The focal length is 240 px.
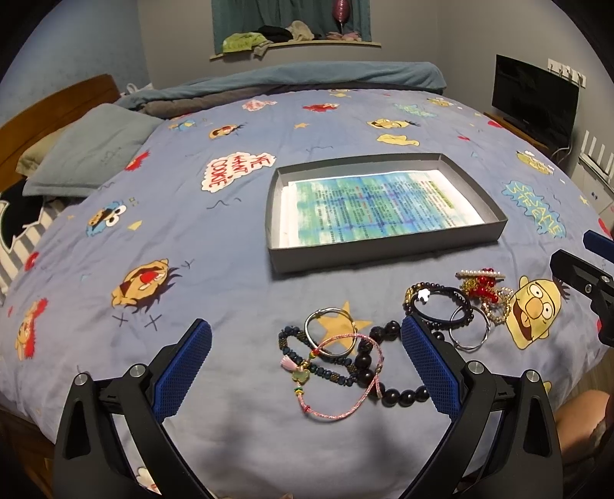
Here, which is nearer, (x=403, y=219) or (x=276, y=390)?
(x=276, y=390)

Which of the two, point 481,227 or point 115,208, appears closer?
point 481,227

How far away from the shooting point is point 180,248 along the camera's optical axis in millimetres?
301

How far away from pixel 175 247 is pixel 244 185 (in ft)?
0.525

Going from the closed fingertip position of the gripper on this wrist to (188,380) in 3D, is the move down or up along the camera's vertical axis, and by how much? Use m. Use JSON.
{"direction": "down", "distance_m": 0.017}

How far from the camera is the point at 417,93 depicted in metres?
0.898

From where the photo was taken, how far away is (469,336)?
0.180 m

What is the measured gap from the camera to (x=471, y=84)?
4.045 feet

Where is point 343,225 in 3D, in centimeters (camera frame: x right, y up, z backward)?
(4.6, 3.5, -29.3)

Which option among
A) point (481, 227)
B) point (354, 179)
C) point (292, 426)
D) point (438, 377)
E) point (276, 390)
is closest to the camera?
point (438, 377)

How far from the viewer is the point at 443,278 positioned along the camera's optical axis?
22.1 cm

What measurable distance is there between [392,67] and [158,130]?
1.204m

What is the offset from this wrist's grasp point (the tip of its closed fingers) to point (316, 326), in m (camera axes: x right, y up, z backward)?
(0.009, -0.032, -0.079)

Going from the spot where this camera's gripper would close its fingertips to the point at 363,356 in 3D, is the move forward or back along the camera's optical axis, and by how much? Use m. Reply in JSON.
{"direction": "forward", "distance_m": 0.054}

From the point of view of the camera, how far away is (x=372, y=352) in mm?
193

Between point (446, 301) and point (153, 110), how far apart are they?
140.5 centimetres

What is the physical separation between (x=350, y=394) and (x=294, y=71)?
1288 millimetres

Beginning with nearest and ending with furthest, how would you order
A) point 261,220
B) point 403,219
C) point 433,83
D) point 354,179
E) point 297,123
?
point 403,219 → point 261,220 → point 354,179 → point 297,123 → point 433,83

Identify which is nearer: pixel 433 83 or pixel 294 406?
pixel 294 406

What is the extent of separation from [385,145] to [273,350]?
450 millimetres

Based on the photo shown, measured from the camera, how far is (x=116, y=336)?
0.194 meters

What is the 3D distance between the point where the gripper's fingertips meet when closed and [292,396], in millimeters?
94

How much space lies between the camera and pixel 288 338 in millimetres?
204

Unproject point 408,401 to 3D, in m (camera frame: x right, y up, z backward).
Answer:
(0.085, -0.124, -0.156)

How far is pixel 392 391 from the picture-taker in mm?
164

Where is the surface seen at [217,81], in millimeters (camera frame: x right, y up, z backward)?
(-459, 881, -910)

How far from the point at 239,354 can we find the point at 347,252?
14.2 cm
